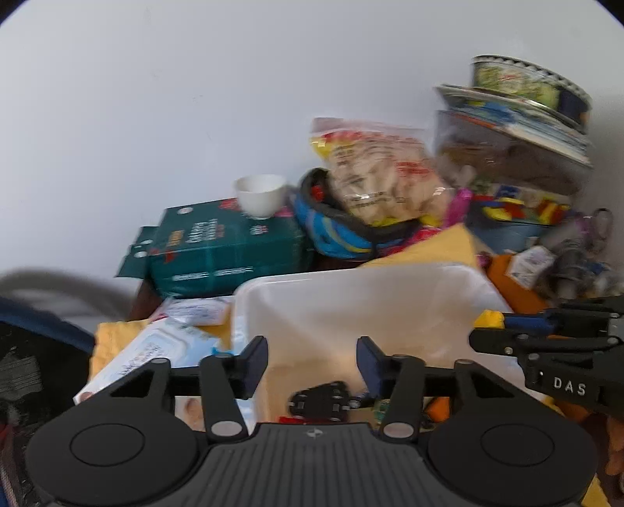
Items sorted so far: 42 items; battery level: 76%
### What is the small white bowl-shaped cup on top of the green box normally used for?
It is normally used for holding a drink or a small serving of food.

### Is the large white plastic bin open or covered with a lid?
Open, with no lid

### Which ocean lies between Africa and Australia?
The Indian Ocean lies between Africa and Australia.

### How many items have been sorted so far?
42 items

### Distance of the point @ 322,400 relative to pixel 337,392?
Straight line: 18 mm.

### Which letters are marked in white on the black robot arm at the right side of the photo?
DAS

